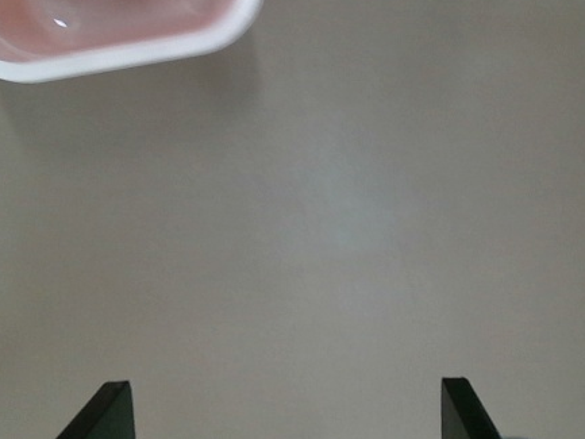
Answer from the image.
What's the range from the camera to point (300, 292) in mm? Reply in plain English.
In this image, the depth of point (300, 292) is roughly 615 millimetres.

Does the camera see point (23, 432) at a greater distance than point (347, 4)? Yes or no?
Yes.

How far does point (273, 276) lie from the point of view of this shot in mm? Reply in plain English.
From the lens, point (273, 276) is about 605 millimetres away.

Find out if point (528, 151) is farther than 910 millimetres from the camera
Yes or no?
No.

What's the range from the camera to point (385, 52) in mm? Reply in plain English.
The estimated depth of point (385, 52) from the camera is 540 millimetres.

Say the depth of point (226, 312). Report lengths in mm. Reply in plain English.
Point (226, 312) has a depth from the camera of 614 millimetres.

